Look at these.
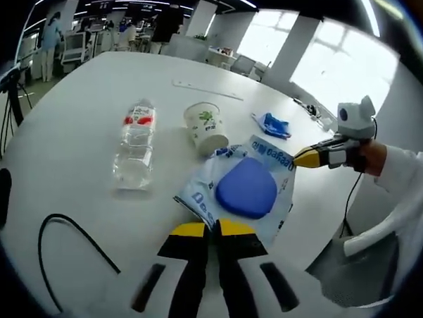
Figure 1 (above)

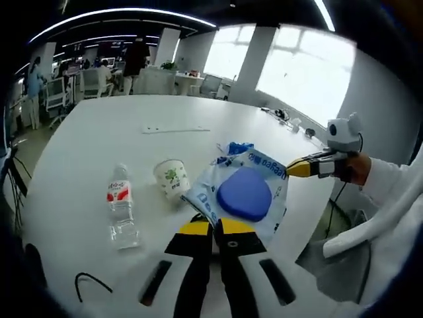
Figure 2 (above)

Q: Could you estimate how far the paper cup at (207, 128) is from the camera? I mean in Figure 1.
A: 23.4cm
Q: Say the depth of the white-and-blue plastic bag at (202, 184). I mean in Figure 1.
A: 14.4cm
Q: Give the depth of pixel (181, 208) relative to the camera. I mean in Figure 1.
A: 18.0cm
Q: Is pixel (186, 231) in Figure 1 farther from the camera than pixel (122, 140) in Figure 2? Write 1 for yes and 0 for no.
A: 0
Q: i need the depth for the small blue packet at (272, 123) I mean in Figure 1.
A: 45.7cm
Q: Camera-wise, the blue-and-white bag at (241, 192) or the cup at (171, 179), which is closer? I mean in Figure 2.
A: The blue-and-white bag
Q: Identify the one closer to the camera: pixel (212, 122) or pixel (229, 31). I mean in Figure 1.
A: Pixel (212, 122)
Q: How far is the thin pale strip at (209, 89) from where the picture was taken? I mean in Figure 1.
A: 51.6cm
